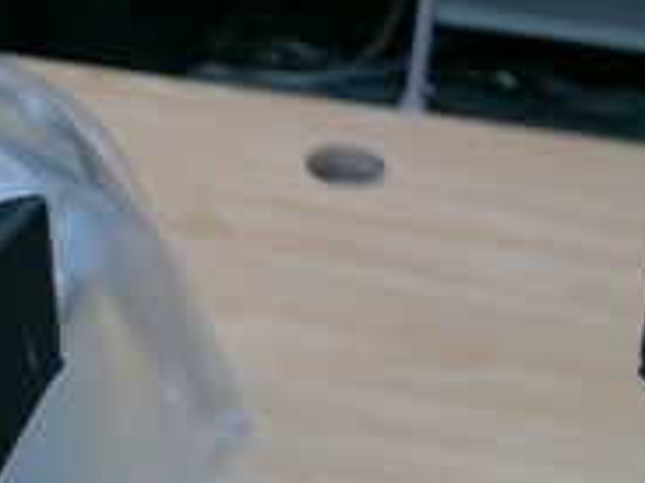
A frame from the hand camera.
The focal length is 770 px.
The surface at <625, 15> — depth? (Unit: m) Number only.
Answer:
1.711
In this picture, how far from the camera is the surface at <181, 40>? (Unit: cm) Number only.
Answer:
193.9
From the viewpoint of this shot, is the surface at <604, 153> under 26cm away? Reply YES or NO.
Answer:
NO.
